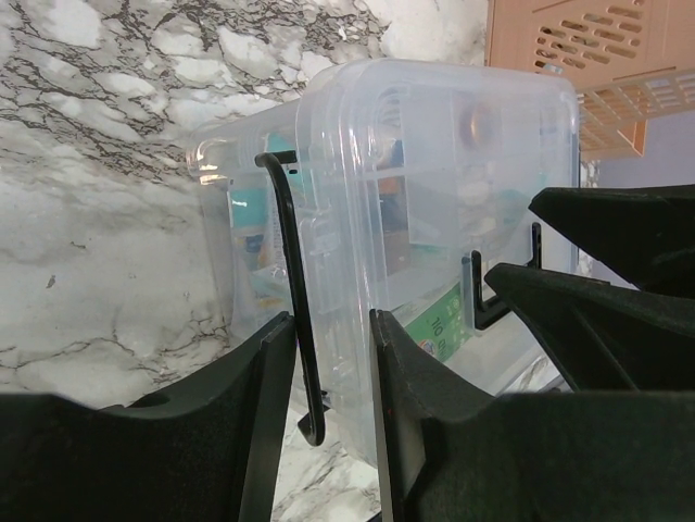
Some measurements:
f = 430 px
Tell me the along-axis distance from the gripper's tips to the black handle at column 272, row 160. 3.1 cm
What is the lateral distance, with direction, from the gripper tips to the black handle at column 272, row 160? left: 1.8 cm
